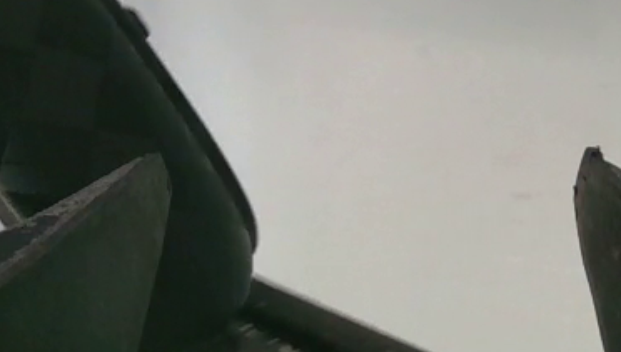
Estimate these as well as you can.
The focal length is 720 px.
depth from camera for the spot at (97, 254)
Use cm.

11.7 cm

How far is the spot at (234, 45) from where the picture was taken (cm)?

51.4 cm

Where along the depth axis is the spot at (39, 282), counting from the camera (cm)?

9.7 cm

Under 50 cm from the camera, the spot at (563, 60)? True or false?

True

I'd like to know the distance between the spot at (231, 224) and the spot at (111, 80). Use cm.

5.5 cm

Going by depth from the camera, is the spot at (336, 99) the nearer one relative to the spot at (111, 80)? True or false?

False

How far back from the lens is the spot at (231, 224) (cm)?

22.4 cm

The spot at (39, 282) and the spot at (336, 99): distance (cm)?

35.8 cm

